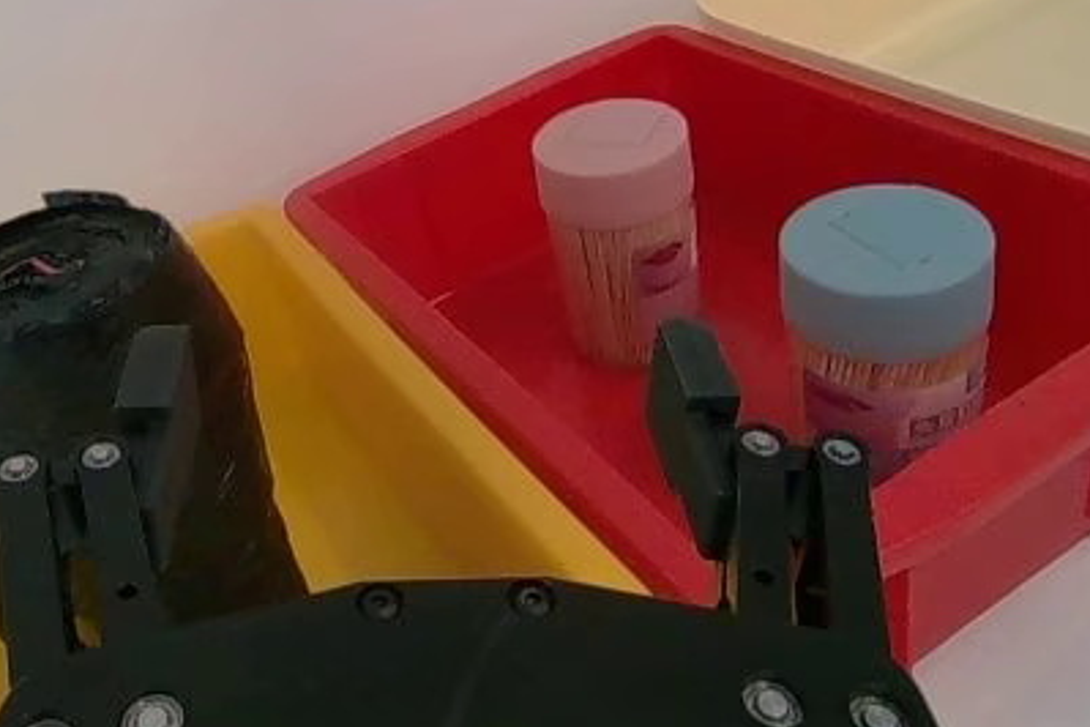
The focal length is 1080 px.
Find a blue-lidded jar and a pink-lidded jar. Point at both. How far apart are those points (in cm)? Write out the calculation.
Blue-lidded jar: at (886, 329), depth ≈ 26.6 cm
Pink-lidded jar: at (613, 241), depth ≈ 35.7 cm
Offset across the image ≈ 5.6 cm
Depth offset = 35.7 - 26.6 = 9.1 cm
Total distance = √(offset across the image² + depth offset²) = √(5.6² + 9.1²) = 10.7 cm
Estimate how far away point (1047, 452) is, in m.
0.23
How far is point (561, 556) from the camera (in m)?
0.24
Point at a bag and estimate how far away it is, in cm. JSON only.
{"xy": [83, 353], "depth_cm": 18.7}
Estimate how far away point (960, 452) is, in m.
0.24
